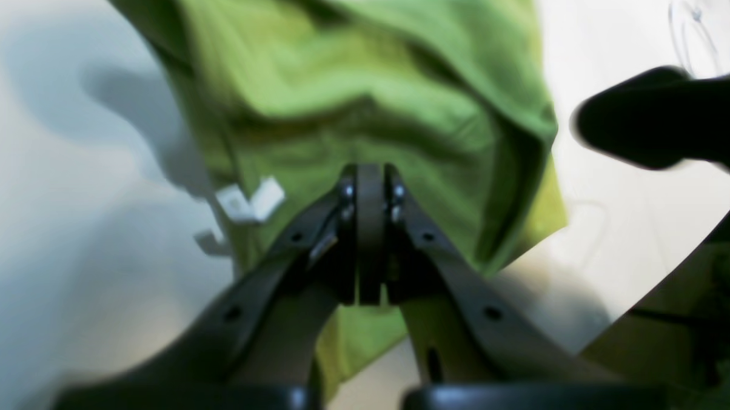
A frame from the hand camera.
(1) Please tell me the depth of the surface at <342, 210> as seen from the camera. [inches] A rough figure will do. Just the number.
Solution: 4
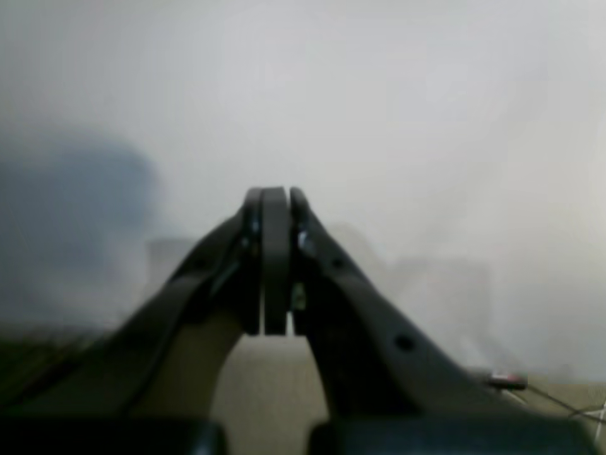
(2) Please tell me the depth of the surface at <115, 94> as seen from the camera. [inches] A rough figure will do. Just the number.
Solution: 7
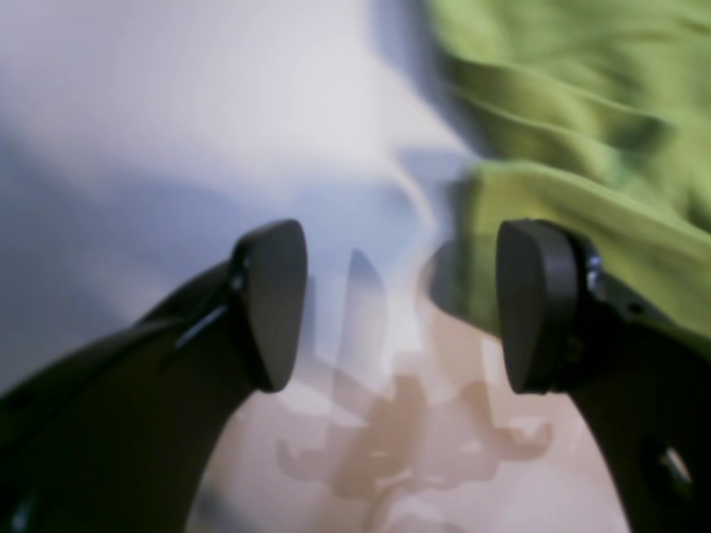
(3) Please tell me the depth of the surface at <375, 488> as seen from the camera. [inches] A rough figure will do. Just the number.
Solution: 6
